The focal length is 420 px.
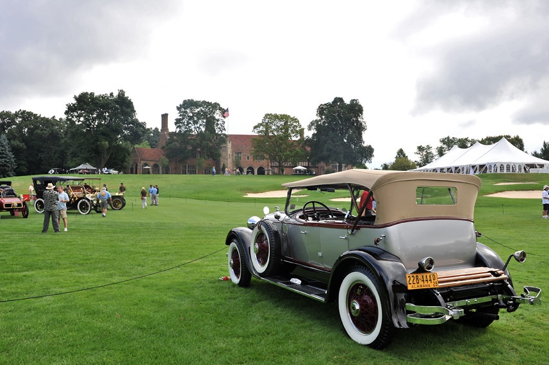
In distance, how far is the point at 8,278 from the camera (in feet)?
25.3

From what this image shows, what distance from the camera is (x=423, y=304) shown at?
15.0 feet

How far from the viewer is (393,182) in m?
4.91

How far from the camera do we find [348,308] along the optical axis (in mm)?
4942

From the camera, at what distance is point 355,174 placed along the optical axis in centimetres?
541

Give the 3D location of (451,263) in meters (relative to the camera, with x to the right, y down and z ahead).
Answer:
(2.19, 1.01, 5.13)

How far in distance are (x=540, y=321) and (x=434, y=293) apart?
6.96 ft

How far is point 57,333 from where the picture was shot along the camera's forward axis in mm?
4952

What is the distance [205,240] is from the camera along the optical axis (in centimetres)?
1298

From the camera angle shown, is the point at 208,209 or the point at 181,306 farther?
the point at 208,209

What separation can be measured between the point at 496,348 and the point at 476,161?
59.9 meters

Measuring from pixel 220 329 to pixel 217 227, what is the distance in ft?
39.7

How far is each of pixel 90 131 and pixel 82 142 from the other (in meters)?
2.24

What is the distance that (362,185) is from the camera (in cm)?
513

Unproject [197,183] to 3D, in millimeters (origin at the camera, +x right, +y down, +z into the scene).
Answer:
(-9710, 144, 52702)

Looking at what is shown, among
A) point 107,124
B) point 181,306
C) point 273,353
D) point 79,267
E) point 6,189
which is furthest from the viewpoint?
point 107,124

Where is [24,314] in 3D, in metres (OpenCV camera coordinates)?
(-3.42, 1.80, 5.68)

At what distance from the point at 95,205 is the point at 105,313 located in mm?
20677

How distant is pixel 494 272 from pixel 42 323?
18.5 feet

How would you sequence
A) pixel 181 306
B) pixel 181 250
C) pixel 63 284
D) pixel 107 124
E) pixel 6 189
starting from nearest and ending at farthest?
pixel 181 306, pixel 63 284, pixel 181 250, pixel 6 189, pixel 107 124

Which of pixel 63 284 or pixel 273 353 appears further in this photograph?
pixel 63 284

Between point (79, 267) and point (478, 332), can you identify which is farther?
point (79, 267)

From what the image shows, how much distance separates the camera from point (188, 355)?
4.32 m
